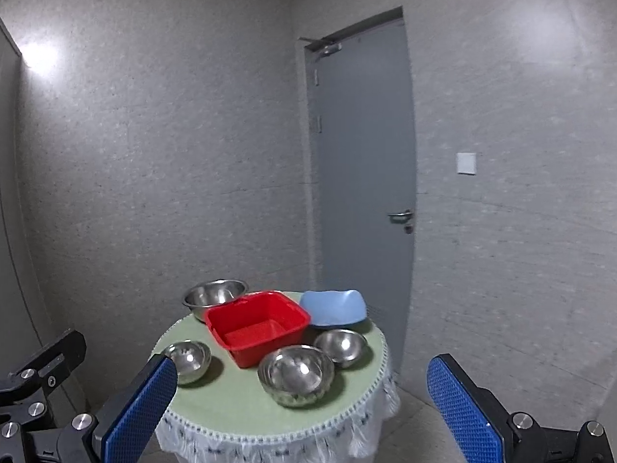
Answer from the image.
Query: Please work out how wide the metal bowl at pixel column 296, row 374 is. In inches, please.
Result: 5.5 in
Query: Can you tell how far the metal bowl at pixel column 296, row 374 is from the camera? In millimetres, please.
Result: 551 mm
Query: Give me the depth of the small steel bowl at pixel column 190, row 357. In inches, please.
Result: 23.8 in
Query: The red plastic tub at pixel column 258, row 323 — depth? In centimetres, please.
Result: 79.1 cm
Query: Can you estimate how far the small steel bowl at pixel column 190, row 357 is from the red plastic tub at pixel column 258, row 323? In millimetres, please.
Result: 229 mm
